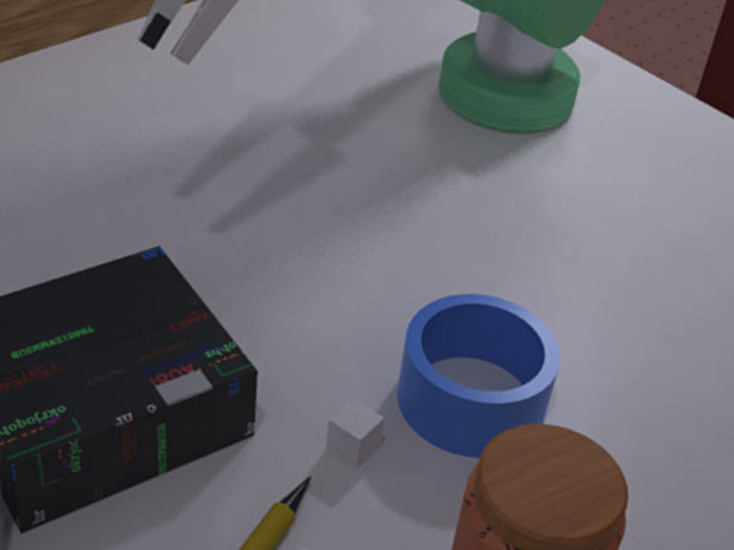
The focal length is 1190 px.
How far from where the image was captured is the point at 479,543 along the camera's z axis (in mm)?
560

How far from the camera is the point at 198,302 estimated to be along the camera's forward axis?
2.336ft

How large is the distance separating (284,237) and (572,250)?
0.213 metres

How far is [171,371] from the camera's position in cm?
66.8

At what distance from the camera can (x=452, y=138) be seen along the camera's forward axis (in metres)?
0.974

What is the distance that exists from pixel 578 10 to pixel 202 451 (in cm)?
48.1

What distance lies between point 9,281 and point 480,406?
32.9 cm

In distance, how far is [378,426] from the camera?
0.695m

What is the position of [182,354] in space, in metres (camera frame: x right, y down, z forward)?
(-0.105, 0.045, 0.679)

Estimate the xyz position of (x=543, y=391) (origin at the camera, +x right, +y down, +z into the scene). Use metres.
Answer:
(0.104, 0.069, 0.699)

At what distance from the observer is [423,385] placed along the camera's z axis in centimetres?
70.0

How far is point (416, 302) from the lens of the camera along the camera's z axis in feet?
2.678

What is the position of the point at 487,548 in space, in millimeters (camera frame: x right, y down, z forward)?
(56, 127, 555)

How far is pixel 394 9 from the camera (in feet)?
3.717

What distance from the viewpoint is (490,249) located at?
2.849 feet
